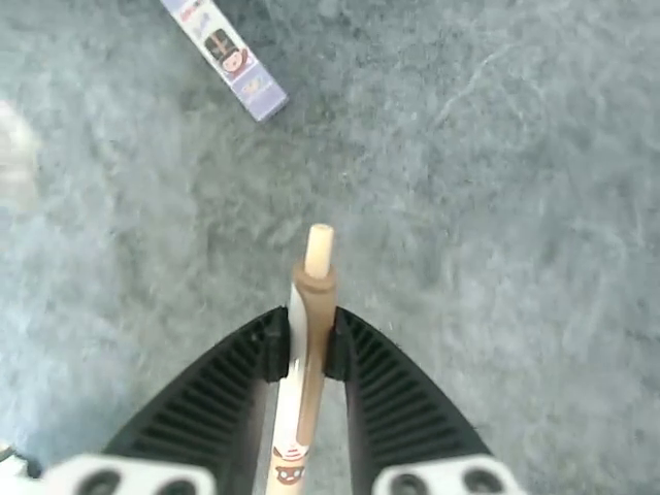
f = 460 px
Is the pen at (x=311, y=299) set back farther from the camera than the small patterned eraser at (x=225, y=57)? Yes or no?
No.
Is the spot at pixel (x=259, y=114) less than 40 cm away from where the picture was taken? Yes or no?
Yes.
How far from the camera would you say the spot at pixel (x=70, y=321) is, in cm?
23.6 cm.
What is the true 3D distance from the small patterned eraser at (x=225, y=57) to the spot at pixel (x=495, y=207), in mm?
135 mm.
